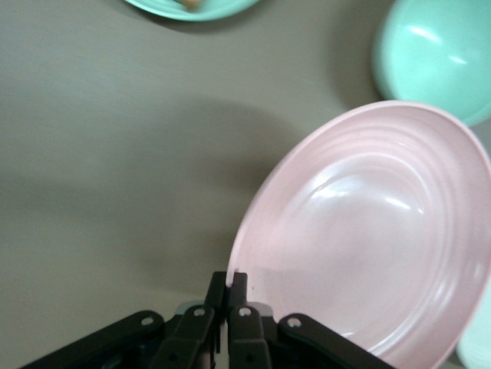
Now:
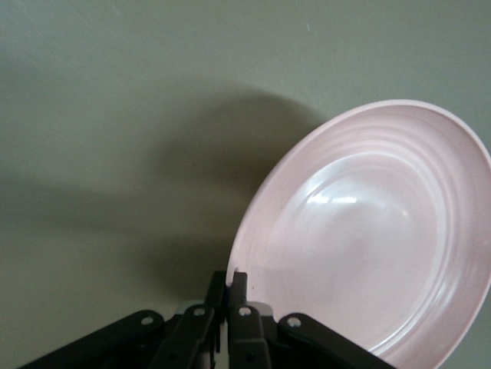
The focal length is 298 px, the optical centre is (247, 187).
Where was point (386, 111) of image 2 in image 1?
moved
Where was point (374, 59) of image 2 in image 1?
out of view
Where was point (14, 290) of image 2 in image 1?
hidden
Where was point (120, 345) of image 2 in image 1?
on the gripper
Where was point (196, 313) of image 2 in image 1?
on the gripper
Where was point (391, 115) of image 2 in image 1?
moved
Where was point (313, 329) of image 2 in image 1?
on the gripper
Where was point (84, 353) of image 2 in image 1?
on the gripper
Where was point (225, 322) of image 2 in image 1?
on the gripper
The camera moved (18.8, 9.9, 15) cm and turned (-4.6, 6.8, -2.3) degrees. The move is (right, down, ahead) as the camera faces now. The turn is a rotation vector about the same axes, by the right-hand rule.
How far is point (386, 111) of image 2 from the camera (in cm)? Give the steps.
In image 1: it moved, so can't triangulate
Estimated depth ≈ 14.7 cm
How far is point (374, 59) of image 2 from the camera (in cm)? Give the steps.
In image 1: out of view, so can't triangulate
Estimated depth ≈ 24.8 cm
